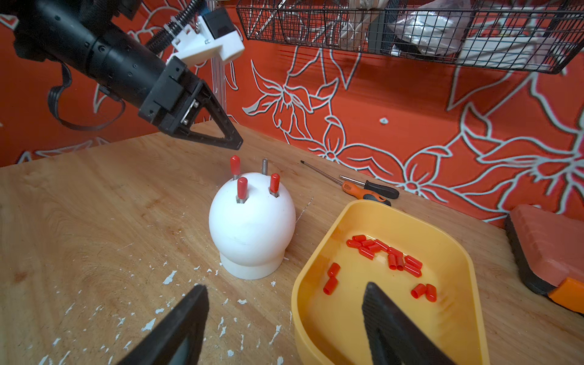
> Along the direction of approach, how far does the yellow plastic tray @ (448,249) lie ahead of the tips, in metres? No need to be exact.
0.16 m
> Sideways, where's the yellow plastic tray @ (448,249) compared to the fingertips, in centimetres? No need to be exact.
right by 23 cm
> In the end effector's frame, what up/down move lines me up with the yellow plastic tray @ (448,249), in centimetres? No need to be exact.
down by 13 cm
